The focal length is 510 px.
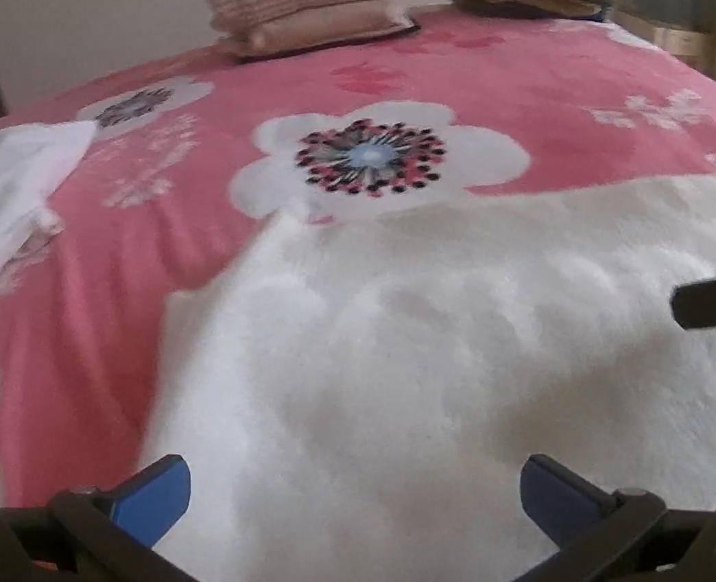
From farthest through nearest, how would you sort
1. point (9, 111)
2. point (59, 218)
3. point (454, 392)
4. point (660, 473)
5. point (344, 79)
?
1. point (9, 111)
2. point (344, 79)
3. point (59, 218)
4. point (454, 392)
5. point (660, 473)

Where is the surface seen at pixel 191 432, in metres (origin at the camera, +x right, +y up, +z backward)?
(-0.067, -0.056, -0.194)

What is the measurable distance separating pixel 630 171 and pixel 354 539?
35.3 cm

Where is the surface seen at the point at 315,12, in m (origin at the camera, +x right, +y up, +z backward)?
(-0.064, 0.426, -0.696)

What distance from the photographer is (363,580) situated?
0.506ft

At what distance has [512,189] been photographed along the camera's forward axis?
0.369m

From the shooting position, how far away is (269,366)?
22.3 centimetres

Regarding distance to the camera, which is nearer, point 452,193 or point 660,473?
point 660,473

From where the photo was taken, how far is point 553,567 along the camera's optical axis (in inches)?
2.59

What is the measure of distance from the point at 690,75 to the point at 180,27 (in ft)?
5.256

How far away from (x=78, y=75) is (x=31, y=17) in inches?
12.70

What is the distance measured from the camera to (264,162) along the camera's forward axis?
444 mm

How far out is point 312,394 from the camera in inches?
8.33

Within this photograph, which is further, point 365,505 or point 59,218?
point 59,218

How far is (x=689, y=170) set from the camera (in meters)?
0.358

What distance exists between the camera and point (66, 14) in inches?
56.76

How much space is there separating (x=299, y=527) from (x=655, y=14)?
6.157ft

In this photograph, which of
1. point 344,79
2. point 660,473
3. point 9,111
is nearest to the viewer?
point 660,473

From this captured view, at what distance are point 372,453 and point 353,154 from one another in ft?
1.012

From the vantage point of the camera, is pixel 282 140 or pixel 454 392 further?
pixel 282 140

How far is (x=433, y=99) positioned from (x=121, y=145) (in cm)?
36.1

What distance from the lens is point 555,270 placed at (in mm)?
255

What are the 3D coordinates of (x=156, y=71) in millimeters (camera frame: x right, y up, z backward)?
(-368, 413, -833)
